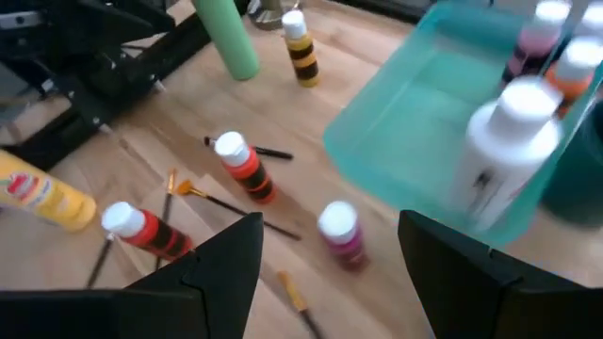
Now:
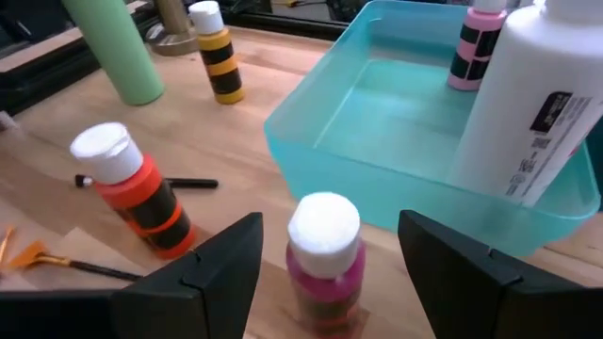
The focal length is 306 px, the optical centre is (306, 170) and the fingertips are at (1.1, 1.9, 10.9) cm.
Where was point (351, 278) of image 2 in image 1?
[352, 245]
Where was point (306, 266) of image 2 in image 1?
[327, 238]
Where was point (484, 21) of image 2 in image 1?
[532, 46]
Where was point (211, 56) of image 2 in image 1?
[296, 53]
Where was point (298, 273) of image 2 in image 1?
[324, 239]
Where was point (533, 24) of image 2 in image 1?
[479, 131]
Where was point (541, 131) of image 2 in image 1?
[483, 184]
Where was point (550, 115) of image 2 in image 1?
[487, 177]
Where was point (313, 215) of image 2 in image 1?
[331, 217]
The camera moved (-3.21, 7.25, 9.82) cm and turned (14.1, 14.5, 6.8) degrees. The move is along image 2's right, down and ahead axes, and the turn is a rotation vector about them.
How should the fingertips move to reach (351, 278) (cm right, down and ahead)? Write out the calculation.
Same point in image 1: (352, 245)
Lens distortion: small
Corrected for the turn = (352, 245) rotated by (-14.1, -14.5, -6.8) degrees = (289, 329)
Parallax in x = 289 - 351 = -62 px
Pixels from centre = 289 - 306 = -17 px
Depth = (focal length * move right - pixels from centre * move ahead) / parallax = (306 * (-3.21) - (-17) * 9.82) / (-62) = (-982.26 - (-166.94)) / (-62) = -815.32 / (-62) = 13.2 cm
Right of the camera = (x - centre x) * depth / focal length = (351 - 306) * 13.2 / 306 = 1.9 cm
Down from the camera = (y - centre y) * depth / focal length = (278 - 170) * 13.2 / 306 = 4.7 cm
From the fingertips = (right, down, depth) - fingertips = (1.9, 4.7, 13.2) - (1.1, 1.9, 10.9) = (0.8, 2.8, 2.3) cm
Between the fingers? no
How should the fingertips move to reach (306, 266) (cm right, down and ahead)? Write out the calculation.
Same point in image 1: (327, 238)
Lens distortion: small
Corrected for the turn = (327, 238) rotated by (-14.1, -14.5, -6.8) degrees = (261, 326)
Parallax in y = 326 - 266 = 60 px
Pixels from centre = 326 - 170 = 156 px
Depth = (focal length * move down - pixels from centre * move ahead) / parallax = (306 * 7.25 - 156 * 9.82) / 60 = (2218.5 - 1531.92) / 60 = 686.58 / 60 = 11.4 cm
Right of the camera = (x - centre x) * depth / focal length = (306 - 306) * 11.4 / 306 = 0.0 cm
Down from the camera = (y - centre y) * depth / focal length = (266 - 170) * 11.4 / 306 = 3.6 cm
From the fingertips = (right, down, depth) - fingertips = (0.0, 3.6, 11.4) - (1.1, 1.9, 10.9) = (-1.1, 1.7, 0.5) cm
Between the fingers? no
